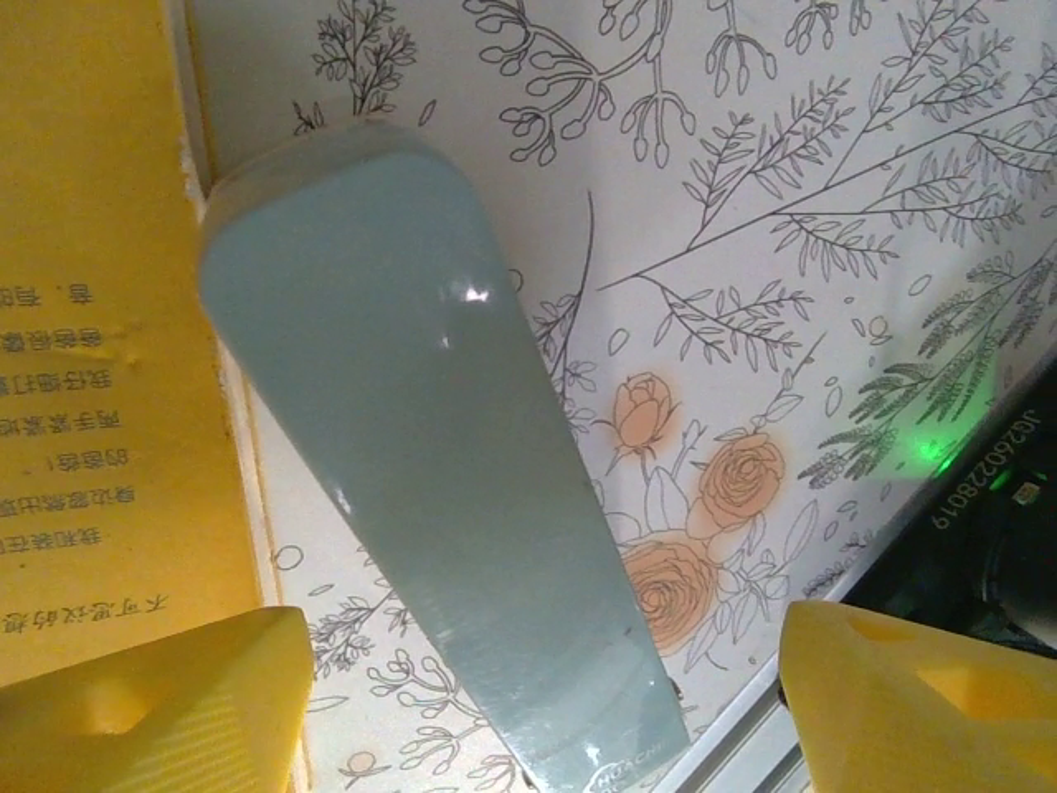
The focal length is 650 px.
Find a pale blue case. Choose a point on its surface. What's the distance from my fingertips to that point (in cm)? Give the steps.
Where the fingertips would meet: at (546, 633), depth ≈ 9.4 cm
Pale blue case: at (421, 463), depth ≈ 8.3 cm
Ahead = object depth - fingertip depth = 8.3 - 9.4 = -1.1 cm
Right of the fingertips ≈ -1.6 cm
Down from the fingertips ≈ -2.6 cm
Distance = sqrt(ahead^2 + right^2 + down^2) = sqrt((-1.1)^2 + (-1.6)^2 + (-2.6)^2) = 3.2 cm
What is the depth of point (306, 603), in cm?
15.0
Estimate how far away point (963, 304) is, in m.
0.18
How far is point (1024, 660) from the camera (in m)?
0.07
